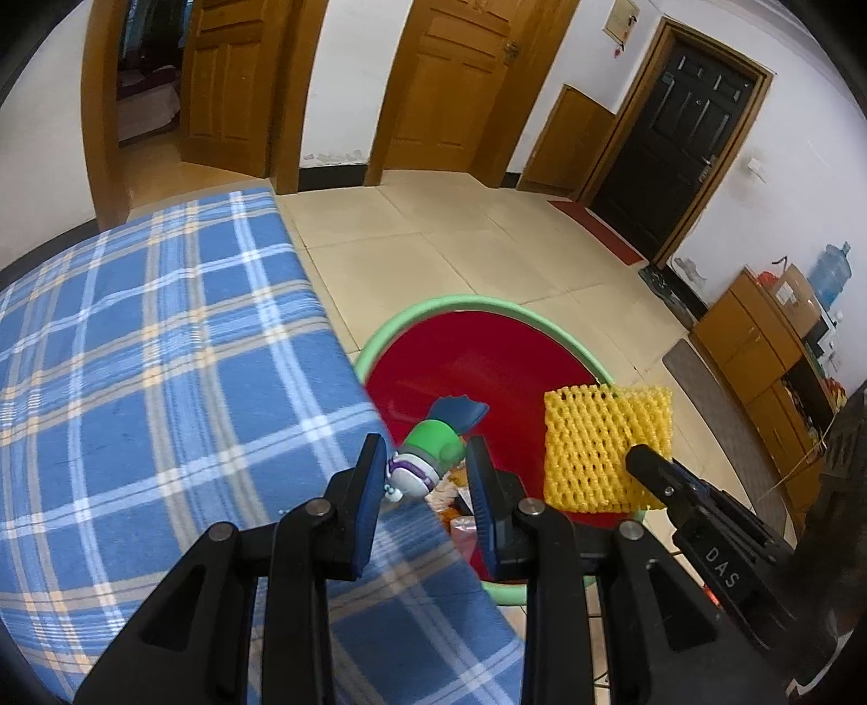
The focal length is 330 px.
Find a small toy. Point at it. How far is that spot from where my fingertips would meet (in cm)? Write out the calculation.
Where the fingertips would meet: pixel (429, 446), depth ≈ 13.1 cm
Small toy: pixel (428, 453), depth ≈ 11.0 cm
Ahead = object depth − fingertip depth = 11.0 − 13.1 = -2.1 cm
Right of the fingertips ≈ 0.0 cm
Down from the fingertips ≈ -0.3 cm
Total distance = √(ahead² + right² + down²) = √((-2.1)² + 0.0² + (-0.3)²) = 2.1 cm
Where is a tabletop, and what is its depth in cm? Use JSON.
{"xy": [163, 380], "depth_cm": 14.6}
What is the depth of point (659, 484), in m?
0.13
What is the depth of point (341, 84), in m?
1.00
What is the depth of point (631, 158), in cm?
194.0
